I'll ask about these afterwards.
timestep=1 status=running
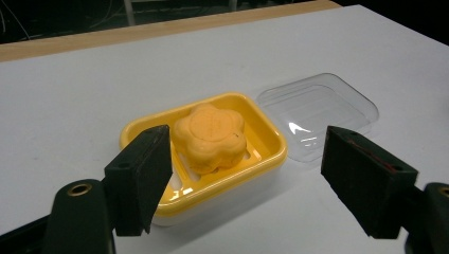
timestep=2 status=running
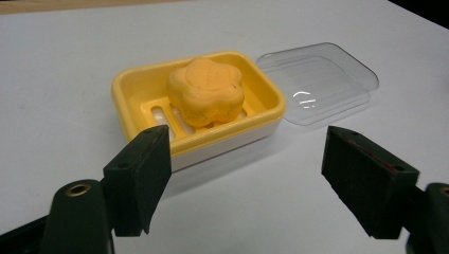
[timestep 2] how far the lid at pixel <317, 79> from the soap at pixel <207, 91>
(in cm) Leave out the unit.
16.9
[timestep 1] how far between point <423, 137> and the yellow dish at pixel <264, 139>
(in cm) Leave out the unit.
20.5
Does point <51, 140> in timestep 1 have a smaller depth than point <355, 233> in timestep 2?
No
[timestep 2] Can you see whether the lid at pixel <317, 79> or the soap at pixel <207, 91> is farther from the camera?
lid
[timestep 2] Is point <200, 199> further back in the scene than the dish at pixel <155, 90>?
No
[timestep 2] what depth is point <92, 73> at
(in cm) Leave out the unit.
23.6
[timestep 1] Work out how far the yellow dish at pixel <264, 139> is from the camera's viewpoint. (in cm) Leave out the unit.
21.7
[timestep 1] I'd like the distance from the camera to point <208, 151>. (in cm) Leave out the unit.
17.8
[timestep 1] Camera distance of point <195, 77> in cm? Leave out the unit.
30.7
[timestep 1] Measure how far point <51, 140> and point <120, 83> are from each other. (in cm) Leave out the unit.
10.1
